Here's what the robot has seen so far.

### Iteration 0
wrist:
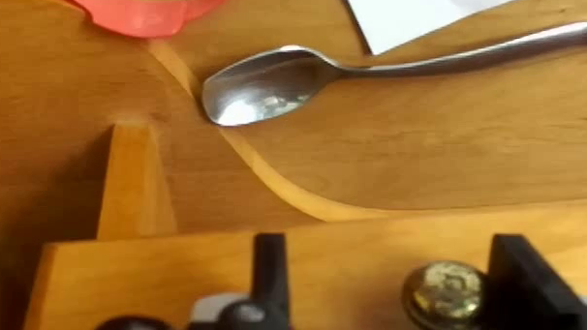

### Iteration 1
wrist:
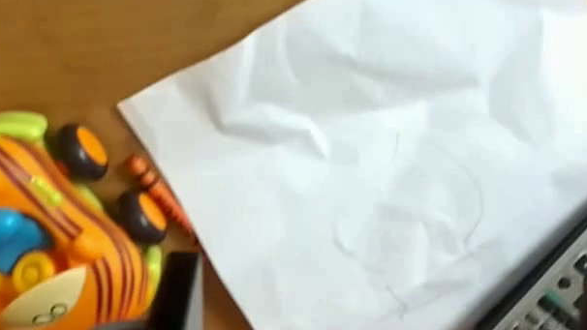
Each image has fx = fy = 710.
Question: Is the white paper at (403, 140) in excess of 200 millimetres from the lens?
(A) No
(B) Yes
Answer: B

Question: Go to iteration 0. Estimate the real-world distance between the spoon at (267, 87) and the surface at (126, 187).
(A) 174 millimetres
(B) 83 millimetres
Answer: B

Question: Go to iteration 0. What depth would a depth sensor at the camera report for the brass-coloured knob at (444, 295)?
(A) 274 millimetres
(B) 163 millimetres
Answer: B

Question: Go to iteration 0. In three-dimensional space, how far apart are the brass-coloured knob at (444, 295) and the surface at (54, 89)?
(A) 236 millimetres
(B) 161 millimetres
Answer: A

